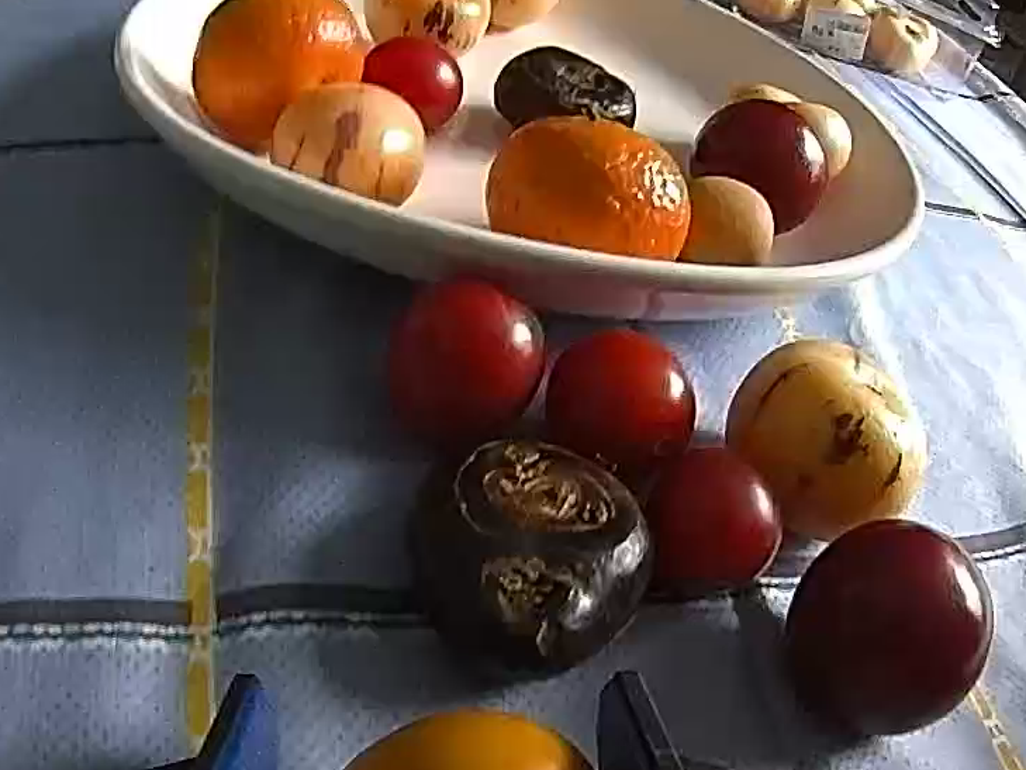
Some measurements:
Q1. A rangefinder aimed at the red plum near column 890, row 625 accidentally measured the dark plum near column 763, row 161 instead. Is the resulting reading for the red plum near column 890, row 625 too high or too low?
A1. too high

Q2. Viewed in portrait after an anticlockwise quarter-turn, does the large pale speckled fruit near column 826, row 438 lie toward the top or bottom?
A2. top

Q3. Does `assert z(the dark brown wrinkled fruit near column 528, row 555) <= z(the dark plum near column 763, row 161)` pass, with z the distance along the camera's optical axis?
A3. yes

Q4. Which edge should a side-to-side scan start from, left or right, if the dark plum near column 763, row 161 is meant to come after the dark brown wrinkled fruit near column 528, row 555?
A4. left

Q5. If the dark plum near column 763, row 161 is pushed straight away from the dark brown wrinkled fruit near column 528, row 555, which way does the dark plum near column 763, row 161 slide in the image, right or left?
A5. right

